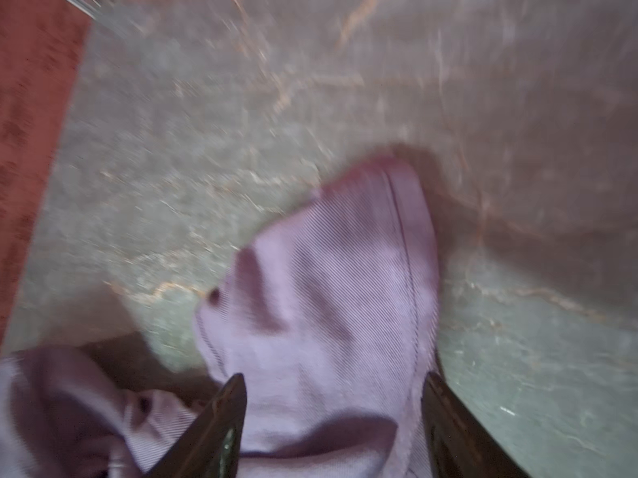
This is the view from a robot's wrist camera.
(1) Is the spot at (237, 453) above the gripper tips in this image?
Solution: No.
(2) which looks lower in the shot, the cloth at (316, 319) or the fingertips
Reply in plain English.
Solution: The fingertips are lower in the shot.
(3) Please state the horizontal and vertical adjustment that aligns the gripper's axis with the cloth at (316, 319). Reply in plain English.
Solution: The in-plane displacement from the gripper axis to the cloth at (316, 319) amounts to 0.9 cm left and 2.9 cm down.
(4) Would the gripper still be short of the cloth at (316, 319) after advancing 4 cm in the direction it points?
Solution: yes
